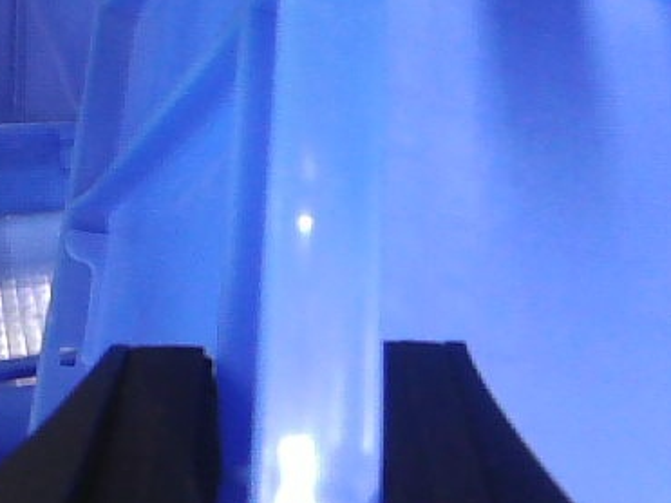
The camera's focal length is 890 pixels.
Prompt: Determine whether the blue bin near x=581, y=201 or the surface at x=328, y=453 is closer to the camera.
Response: the surface at x=328, y=453

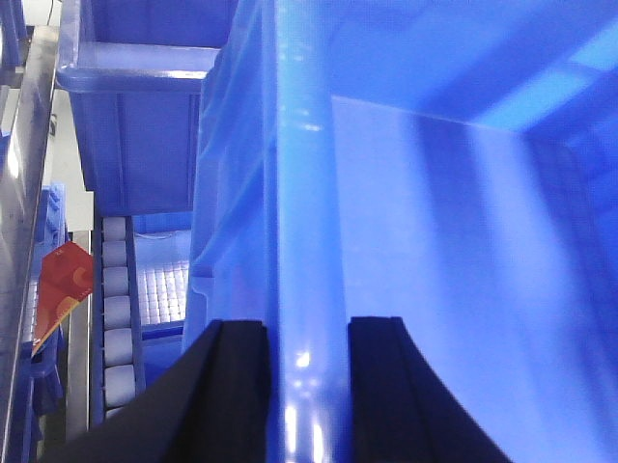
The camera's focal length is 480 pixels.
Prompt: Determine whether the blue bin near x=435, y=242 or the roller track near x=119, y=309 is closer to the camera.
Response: the blue bin

